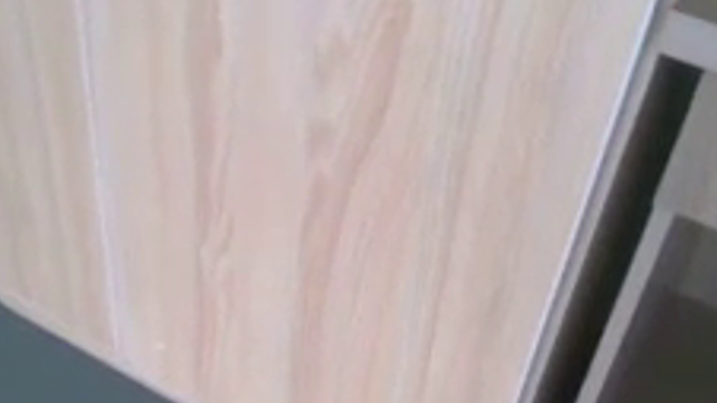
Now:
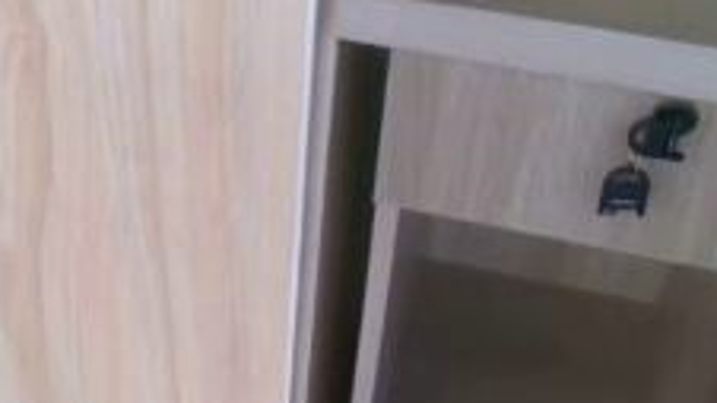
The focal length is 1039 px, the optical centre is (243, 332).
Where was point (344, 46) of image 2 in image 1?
[663, 60]
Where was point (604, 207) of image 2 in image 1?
out of view
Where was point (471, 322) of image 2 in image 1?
[705, 358]
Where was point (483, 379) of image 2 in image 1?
out of view
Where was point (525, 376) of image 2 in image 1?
out of view
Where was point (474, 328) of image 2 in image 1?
[707, 364]
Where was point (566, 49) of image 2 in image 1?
out of view
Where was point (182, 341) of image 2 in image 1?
[449, 292]
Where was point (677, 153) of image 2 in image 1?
out of view
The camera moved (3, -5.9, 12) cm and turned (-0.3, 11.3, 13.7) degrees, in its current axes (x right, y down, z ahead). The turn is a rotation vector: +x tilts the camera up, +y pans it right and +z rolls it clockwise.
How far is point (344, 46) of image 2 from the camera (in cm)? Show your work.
Same point in image 1: (663, 60)
Lens distortion: small
Without the rotation = (663, 60) rotated by (0.3, -11.3, -13.7) degrees = (370, 4)
Disparity in y = 4 - 46 = -42 px
Pixels from centre = 4 - 332 = -328 px
Depth = (focal length * move down - pixels from centre * move ahead) / disparity = (1039 * (-5.9) - (-328) * 12) / (-42) = (-6130.1 - (-3936)) / (-42) = -2194.1 / (-42) = 52.2 cm
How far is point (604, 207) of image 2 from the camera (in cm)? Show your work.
Same point in image 1: out of view, so can't triangulate
Depth ~ 53.4 cm
